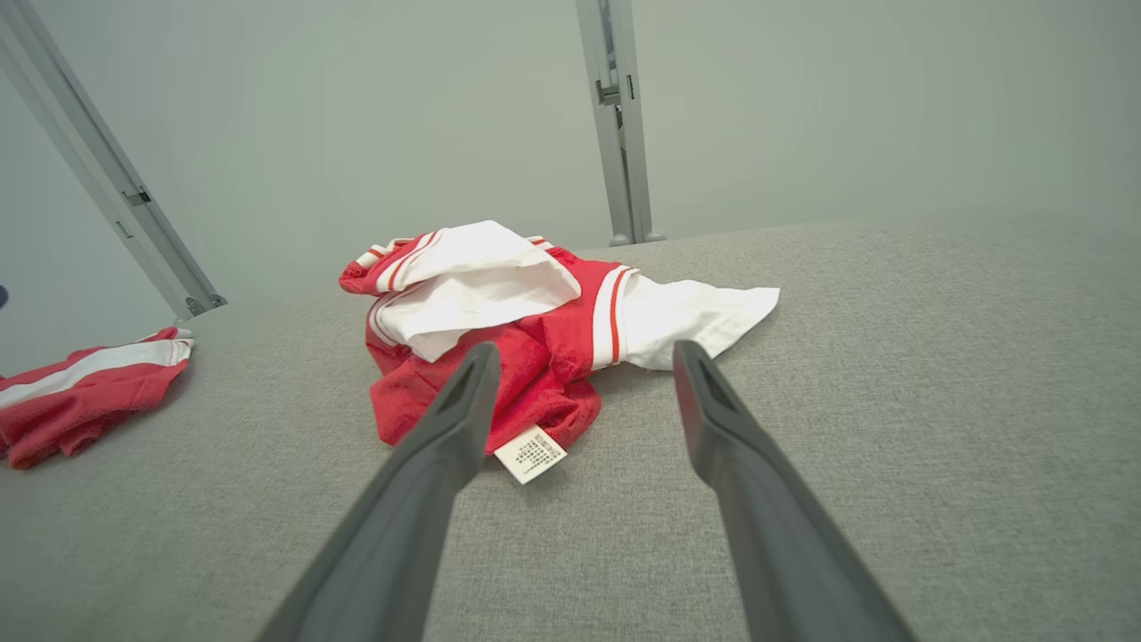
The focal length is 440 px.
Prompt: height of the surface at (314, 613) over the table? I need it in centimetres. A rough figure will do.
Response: 14

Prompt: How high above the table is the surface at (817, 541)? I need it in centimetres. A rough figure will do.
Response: 13

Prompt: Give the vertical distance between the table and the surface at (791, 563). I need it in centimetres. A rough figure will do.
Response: 13

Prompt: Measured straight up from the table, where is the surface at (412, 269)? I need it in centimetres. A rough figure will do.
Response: 9

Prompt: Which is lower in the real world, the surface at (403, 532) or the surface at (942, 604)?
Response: surface at (942, 604)

